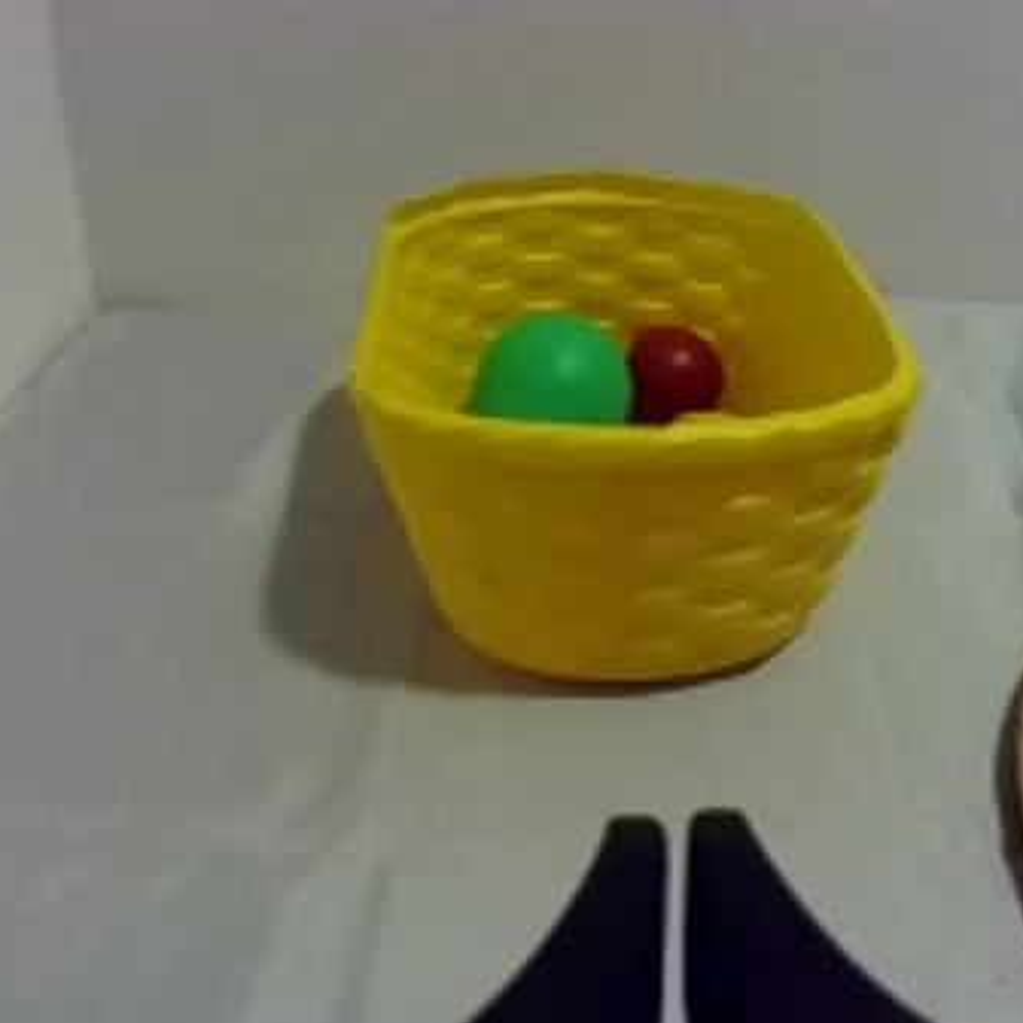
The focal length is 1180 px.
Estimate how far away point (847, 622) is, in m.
0.457
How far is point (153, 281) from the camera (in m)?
0.711
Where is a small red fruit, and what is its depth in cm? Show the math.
Position in the image: (677, 369)
Edges: (632, 377), (723, 372)
Size in pixels = sqrt((723 - 632)^2 + (377 - 372)^2) = 91 px
Actual size: about 4.2 cm
Distance = focal length * actual size / size in pixels = 1180 * 4.2 / 91 = 54.5 cm
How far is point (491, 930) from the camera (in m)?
0.345
